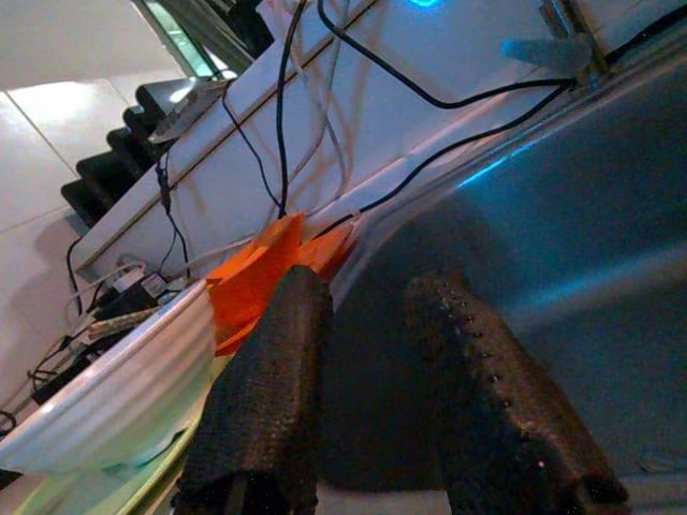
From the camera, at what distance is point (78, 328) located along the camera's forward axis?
0.769m

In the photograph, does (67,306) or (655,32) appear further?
(67,306)

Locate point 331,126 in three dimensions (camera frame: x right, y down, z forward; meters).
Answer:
(-0.018, -0.161, 0.551)

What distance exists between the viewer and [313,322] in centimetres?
8.0

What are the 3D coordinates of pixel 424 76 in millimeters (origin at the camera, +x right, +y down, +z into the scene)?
(90, -196, 481)

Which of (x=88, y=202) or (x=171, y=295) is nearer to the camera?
(x=171, y=295)

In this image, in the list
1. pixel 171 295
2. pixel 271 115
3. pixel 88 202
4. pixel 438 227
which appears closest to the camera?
pixel 438 227

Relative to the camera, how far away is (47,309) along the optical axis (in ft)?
2.703

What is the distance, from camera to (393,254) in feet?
1.384

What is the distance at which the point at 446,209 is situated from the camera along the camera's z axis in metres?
0.435

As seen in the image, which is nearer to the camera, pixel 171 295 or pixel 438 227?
pixel 438 227

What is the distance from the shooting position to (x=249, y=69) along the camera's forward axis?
524 mm

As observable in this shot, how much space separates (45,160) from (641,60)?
107.6 centimetres

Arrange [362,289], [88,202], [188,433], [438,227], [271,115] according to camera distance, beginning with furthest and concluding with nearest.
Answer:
[88,202] → [271,115] → [438,227] → [362,289] → [188,433]

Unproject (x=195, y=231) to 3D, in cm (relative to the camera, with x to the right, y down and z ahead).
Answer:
(-25.0, -3.2, 71.5)

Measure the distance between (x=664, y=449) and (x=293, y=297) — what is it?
313 millimetres

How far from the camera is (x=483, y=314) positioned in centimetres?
7.7

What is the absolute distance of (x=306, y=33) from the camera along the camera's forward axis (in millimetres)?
479

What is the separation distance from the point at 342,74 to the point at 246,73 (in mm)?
121

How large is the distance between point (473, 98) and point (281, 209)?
28.2 cm

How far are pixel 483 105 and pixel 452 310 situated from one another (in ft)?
1.466

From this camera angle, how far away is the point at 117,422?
243mm

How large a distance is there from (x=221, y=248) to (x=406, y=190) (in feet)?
1.125
